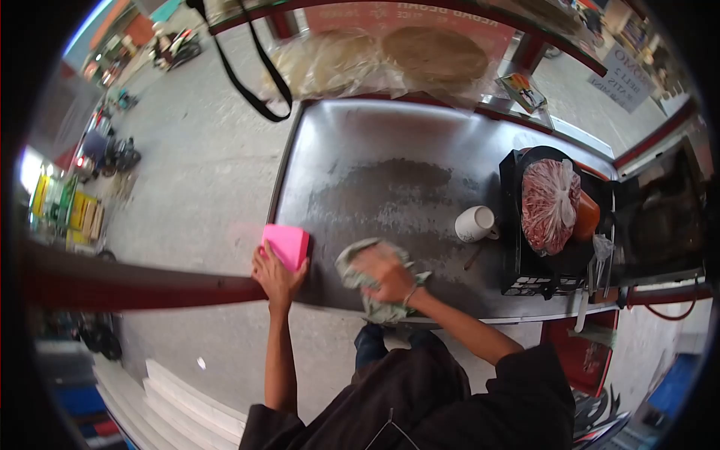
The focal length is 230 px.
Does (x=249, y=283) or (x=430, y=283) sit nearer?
(x=249, y=283)

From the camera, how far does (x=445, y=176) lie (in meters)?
0.615

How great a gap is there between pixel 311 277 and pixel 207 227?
6.035 feet

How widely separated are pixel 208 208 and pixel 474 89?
2.313m

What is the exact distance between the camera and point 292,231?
22.61 inches

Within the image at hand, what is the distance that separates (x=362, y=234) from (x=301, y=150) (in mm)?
329

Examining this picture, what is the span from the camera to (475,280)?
55.3 centimetres

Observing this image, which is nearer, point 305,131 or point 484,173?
point 484,173

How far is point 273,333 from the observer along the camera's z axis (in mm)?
420

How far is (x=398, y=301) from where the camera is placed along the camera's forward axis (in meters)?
0.534

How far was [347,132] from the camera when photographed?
0.658 meters

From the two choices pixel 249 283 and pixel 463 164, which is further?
pixel 463 164

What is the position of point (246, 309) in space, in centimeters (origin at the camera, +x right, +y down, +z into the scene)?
(-93.8, 58.6, 153.1)

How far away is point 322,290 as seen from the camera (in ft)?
1.878

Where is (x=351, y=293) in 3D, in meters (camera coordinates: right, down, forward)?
(-0.044, 0.149, 0.561)

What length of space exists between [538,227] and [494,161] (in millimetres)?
324

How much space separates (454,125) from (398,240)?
418 mm

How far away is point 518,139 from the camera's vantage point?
0.634 meters

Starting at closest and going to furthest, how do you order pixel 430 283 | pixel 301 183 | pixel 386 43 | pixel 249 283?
pixel 386 43, pixel 249 283, pixel 430 283, pixel 301 183

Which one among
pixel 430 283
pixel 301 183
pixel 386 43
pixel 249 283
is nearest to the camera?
pixel 386 43

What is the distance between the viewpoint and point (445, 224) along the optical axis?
59.0 centimetres

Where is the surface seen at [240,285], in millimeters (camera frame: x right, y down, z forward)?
(-280, 112, 439)

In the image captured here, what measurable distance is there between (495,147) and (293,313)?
1541 mm
